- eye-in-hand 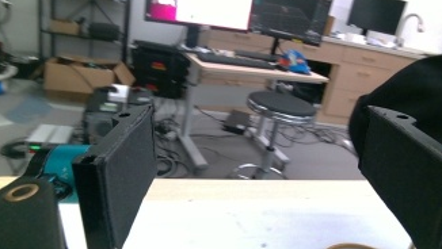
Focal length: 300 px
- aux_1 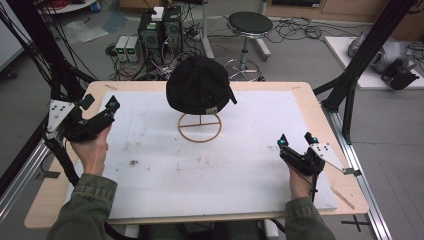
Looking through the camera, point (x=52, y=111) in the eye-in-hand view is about 217 cm away.
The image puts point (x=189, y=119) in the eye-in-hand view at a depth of 191 cm.
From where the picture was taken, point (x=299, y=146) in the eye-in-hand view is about 237 cm away.
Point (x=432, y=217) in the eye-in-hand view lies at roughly 7 cm from the camera.
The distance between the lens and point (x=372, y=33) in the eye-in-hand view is 314 cm.
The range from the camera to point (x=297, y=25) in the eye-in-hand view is 188 cm.
